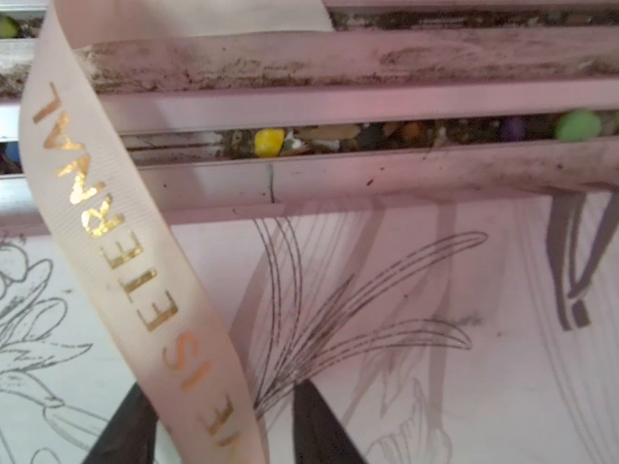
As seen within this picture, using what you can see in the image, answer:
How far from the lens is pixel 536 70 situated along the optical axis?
0.537 feet

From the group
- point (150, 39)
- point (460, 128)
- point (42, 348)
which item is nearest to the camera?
point (42, 348)

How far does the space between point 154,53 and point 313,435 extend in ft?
0.366

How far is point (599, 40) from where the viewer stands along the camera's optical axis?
0.172 m

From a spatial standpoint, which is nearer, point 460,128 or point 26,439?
point 26,439

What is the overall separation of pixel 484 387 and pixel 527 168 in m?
0.067

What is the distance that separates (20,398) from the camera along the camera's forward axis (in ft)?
0.271

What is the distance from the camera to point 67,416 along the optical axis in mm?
88

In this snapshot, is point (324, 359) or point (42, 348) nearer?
point (42, 348)

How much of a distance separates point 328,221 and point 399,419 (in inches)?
2.49

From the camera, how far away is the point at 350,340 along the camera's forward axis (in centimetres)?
11.1

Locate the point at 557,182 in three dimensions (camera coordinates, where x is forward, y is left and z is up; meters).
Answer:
(0.140, -0.078, 0.017)

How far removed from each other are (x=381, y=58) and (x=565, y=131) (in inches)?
2.45

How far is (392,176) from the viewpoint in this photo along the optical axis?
0.121 m

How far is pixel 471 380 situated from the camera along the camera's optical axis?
5.11 inches

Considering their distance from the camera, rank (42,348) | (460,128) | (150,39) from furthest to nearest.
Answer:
(460,128) > (150,39) > (42,348)

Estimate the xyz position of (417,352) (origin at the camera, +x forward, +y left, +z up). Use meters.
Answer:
(0.120, -0.029, -0.032)

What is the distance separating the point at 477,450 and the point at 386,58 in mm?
126

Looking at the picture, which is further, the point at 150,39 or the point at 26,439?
the point at 150,39

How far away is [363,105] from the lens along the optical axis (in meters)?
0.113

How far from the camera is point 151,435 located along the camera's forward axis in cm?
8.4

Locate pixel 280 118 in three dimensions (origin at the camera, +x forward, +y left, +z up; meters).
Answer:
(0.104, 0.009, 0.031)

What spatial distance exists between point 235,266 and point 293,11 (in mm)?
87
